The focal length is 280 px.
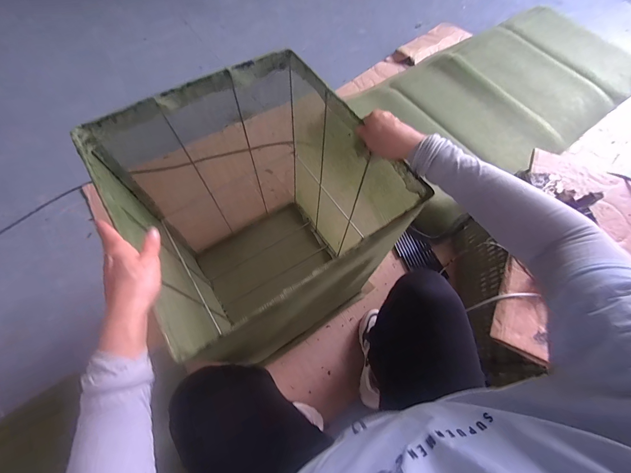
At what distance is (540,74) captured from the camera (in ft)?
4.22

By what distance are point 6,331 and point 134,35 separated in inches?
55.94

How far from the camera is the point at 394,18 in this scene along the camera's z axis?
61.32 inches

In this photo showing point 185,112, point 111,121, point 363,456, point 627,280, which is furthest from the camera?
point 185,112

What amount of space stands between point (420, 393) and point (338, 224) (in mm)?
444

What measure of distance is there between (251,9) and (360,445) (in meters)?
1.96

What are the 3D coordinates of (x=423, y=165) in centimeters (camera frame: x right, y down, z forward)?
(14.7, -9.6, 37.8)

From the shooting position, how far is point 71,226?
1018 mm

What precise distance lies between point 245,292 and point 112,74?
1252 millimetres

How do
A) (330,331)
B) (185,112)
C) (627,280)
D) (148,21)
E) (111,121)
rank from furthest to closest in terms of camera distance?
1. (148,21)
2. (185,112)
3. (330,331)
4. (111,121)
5. (627,280)

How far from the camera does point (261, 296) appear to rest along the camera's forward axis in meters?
0.86

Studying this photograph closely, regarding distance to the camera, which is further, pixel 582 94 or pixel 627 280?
pixel 582 94

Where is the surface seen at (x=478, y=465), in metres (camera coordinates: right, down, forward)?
(0.128, 0.181, 0.220)

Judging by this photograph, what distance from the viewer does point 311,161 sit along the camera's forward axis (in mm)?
728

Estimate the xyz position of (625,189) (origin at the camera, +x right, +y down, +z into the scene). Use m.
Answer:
(0.786, -0.119, 0.709)

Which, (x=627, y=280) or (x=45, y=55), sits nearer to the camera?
(x=627, y=280)

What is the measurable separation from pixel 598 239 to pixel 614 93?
1.77 metres

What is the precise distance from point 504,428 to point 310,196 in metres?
0.70

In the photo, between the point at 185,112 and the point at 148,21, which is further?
the point at 148,21

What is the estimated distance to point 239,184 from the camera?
103.1 cm

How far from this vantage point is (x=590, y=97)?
1.26 metres

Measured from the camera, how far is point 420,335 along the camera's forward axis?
0.52 m

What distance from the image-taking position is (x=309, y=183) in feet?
2.66
